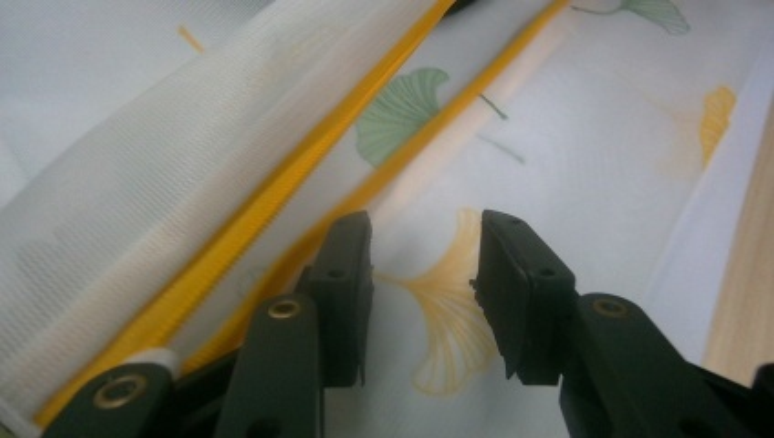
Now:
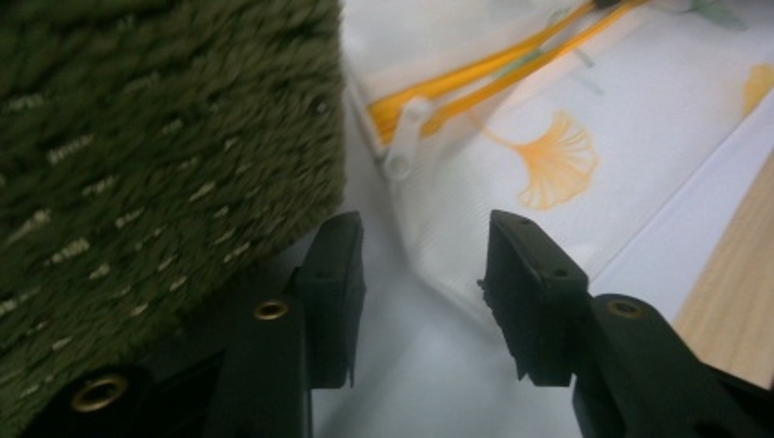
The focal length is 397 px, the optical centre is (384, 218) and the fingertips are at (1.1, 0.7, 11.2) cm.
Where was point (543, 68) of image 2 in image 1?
[438, 137]
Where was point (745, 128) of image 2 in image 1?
[708, 179]
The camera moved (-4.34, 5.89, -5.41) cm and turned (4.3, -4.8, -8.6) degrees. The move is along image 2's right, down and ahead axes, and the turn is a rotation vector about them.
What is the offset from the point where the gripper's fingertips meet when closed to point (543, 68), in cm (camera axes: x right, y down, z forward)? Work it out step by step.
In image 1: (438, 137)
Lens distortion: small
Without the rotation = (438, 137) rotated by (-4.3, 4.8, 8.6) degrees = (481, 178)
Shift in y = 178 - 68 = 110 px
Pixels from centre = 178 - 218 = -40 px
Depth = (focal length * move down - pixels from centre * move ahead) / shift = (397 * 5.89 - (-40) * (-5.41)) / 110 = (2338.33 - 216.4) / 110 = 2121.93 / 110 = 19.3 cm
Right of the camera = (x - centre x) * depth / focal length = (543 - 384) * 19.3 / 397 = 7.7 cm
Down from the camera = (y - centre y) * depth / focal length = (68 - 218) * 19.3 / 397 = -7.3 cm
Offset = (right, down, depth) - fingertips = (7.7, -7.3, 19.3) - (1.1, 0.7, 11.2) = (6.6, -8.0, 8.1) cm
Between the fingers? no
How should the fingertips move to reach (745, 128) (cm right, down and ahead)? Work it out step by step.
In image 1: (708, 179)
Lens distortion: small
Without the rotation = (708, 179) rotated by (-4.3, 4.8, 8.6) degrees = (768, 262)
Shift in y = 262 - 128 = 134 px
Pixels from centre = 262 - 218 = 44 px
Depth = (focal length * move down - pixels from centre * move ahead) / shift = (397 * 5.89 - 44 * (-5.41)) / 134 = (2338.33 - (-238.04)) / 134 = 2576.37 / 134 = 19.2 cm
Right of the camera ≈ 17.6 cm
Down from the camera ≈ -4.4 cm
Offset = (right, down, depth) - fingertips = (17.6, -4.4, 19.2) - (1.1, 0.7, 11.2) = (16.5, -5.1, 8.0) cm
Between the fingers? no
